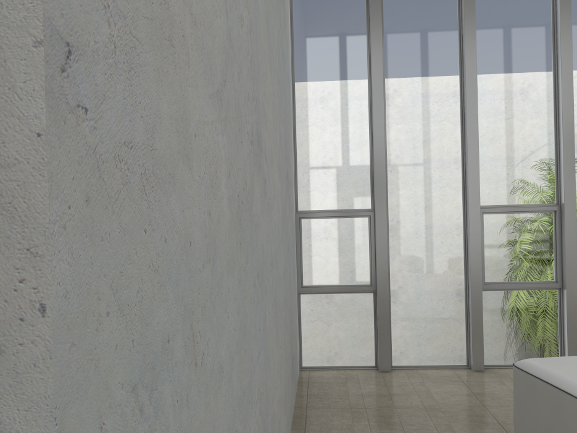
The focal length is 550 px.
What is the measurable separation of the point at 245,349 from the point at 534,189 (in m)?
4.54

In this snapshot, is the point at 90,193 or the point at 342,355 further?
the point at 342,355

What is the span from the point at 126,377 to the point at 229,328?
796 millimetres

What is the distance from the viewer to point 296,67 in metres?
5.62

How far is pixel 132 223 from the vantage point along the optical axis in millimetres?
760

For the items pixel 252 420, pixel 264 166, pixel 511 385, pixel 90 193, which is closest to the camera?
pixel 90 193

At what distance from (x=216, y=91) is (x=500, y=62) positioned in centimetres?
483

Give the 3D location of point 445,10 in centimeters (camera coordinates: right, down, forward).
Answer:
(157, -206, 553)

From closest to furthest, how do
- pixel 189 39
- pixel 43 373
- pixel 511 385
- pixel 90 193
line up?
pixel 43 373 → pixel 90 193 → pixel 189 39 → pixel 511 385

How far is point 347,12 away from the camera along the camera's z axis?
5591 mm

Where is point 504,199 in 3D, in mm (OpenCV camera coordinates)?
(2162, -166, 5489)

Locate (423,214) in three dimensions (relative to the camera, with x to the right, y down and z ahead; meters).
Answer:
(1.36, -0.02, 5.54)

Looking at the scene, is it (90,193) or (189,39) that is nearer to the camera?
(90,193)

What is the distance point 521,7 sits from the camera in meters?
5.49

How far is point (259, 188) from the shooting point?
2.35 meters

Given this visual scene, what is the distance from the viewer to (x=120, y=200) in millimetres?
715

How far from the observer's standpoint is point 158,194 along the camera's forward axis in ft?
2.89

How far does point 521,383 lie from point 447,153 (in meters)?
2.98

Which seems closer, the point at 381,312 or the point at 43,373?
the point at 43,373

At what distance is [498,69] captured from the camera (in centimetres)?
550

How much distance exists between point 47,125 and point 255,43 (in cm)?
193

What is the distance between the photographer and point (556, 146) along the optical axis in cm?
546

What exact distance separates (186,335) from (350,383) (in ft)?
14.2
